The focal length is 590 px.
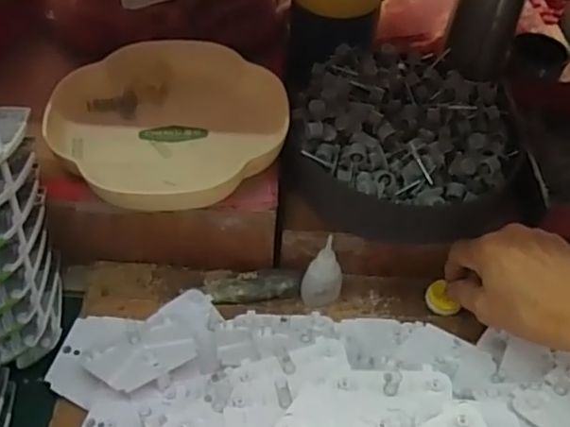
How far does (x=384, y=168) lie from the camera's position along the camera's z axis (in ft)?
1.651

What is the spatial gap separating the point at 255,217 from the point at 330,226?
71mm

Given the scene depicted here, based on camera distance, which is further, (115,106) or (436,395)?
(115,106)

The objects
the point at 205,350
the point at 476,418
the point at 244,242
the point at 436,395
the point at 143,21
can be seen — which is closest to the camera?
the point at 476,418

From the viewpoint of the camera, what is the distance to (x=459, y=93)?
558 millimetres

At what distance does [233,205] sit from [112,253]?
0.127 metres

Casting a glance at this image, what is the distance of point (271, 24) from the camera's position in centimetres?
61.3

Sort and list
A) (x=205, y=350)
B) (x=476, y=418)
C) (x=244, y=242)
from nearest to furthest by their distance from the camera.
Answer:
(x=476, y=418), (x=205, y=350), (x=244, y=242)

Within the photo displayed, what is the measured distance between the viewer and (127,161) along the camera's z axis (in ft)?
1.656

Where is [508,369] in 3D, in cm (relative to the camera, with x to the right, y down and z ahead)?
(17.4, 12.2, 46.2)

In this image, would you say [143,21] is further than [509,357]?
Yes

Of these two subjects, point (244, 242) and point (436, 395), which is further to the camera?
point (244, 242)

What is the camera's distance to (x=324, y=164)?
1.653ft

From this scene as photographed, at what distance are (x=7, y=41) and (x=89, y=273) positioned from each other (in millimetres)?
247

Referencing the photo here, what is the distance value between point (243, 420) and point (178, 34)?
38.9 cm

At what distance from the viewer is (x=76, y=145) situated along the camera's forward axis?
51.8 cm

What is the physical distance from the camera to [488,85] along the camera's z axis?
1.869ft

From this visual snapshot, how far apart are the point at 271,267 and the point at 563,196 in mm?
274

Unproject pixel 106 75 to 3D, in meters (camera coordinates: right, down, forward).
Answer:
(-0.168, -0.130, 0.556)

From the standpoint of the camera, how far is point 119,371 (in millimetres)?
431

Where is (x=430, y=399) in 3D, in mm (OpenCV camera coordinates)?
(96, 122, 389)

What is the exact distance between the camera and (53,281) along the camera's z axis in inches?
19.43

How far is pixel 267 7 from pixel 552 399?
0.443m
